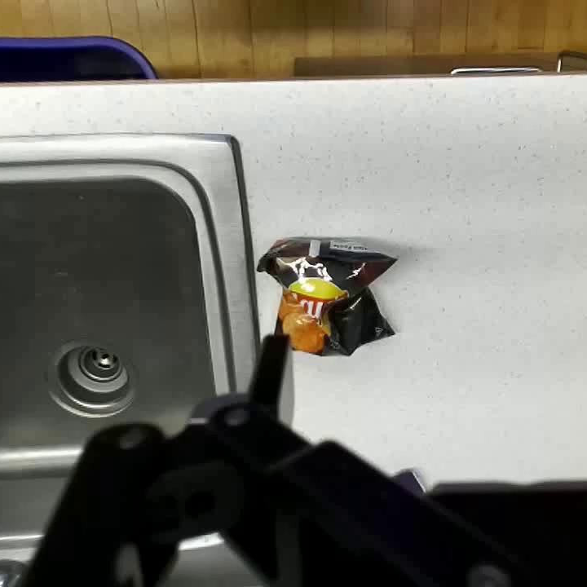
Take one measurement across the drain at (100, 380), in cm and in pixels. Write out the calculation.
Physical size ≈ 9.0 cm
Endpoints: (57, 380), (130, 380)
Apparent size = 130 − 57 = 73 px
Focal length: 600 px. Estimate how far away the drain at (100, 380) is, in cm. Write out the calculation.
Distance = focal length × physical size ÷ apparent size = 600 × 9.0 ÷ 73 = 74.0 cm
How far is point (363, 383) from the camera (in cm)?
63.2
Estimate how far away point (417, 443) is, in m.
0.669
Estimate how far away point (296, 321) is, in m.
0.557
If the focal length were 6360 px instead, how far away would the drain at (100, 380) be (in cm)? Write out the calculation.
Distance = focal length × physical size ÷ apparent size = 6360 × 9.0 ÷ 73 = 784.1 cm
